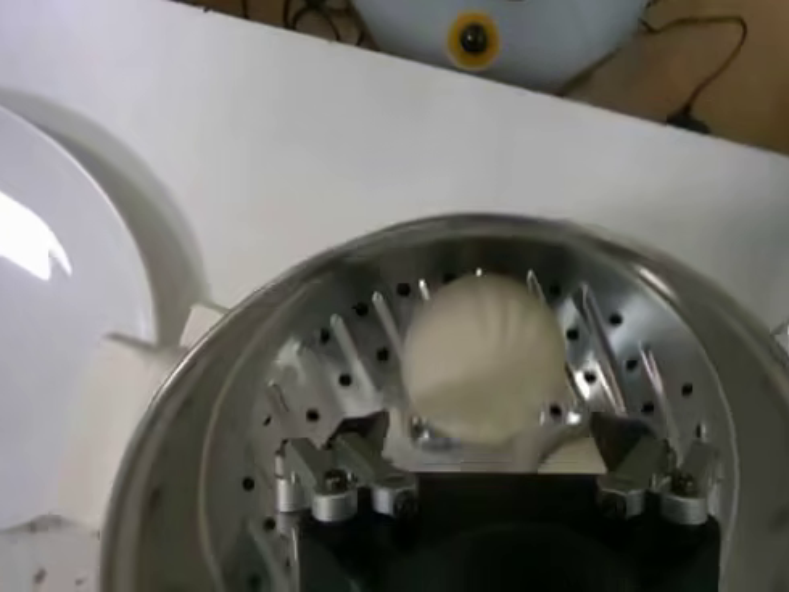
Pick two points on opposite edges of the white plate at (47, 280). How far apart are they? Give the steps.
Real size ≈ 27.1 cm
Edge pixels: (50, 139), (50, 507)
Size in the image = 507 - 139 = 368 px
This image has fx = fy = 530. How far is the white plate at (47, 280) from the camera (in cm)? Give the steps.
Distance from the camera = focal length × real size / size in the image = 530 × 27.1 / 368 = 39.0 cm
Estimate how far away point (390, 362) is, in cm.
26.5
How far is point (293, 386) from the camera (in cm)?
26.5
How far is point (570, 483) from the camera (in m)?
0.161
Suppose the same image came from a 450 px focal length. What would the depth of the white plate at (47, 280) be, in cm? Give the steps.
Distance from the camera = focal length × real size / size in the image = 450 × 27.1 / 368 = 33.1 cm
